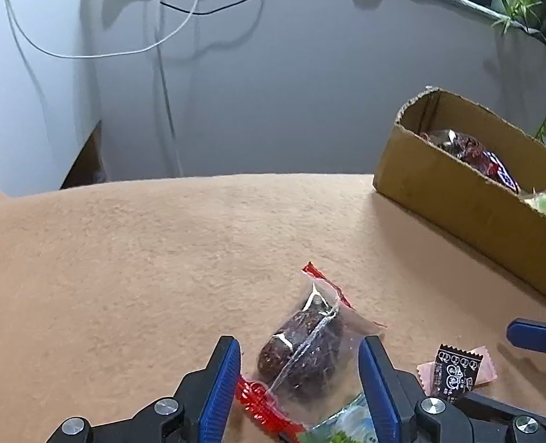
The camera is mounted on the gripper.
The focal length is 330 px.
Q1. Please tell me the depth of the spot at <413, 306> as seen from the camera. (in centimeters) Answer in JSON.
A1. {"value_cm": 17.8}

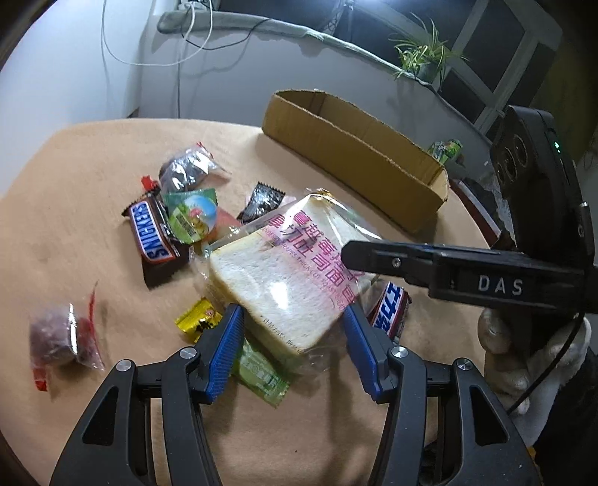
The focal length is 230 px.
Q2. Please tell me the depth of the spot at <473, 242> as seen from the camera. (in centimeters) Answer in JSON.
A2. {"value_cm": 33.0}

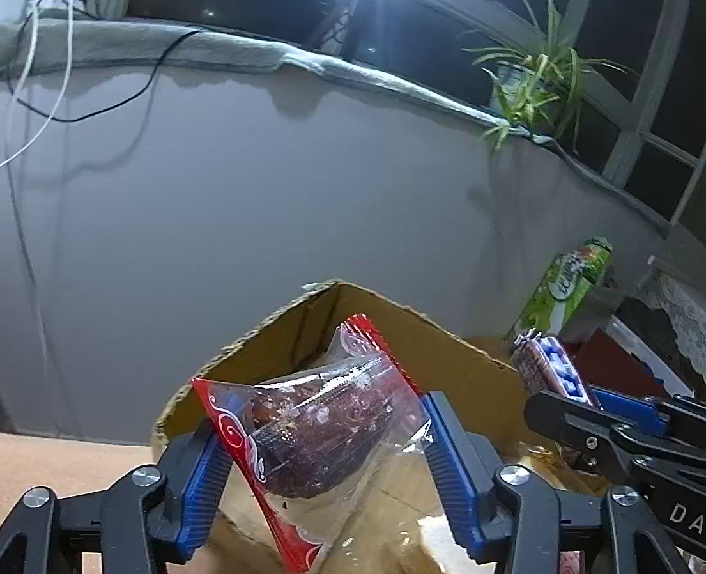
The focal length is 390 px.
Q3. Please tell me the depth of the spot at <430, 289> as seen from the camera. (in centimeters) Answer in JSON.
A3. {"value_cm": 71.8}

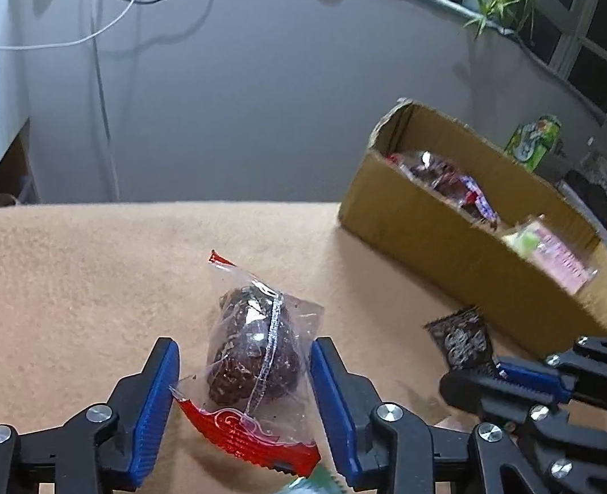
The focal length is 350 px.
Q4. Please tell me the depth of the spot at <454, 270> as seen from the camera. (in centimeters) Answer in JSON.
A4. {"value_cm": 21.1}

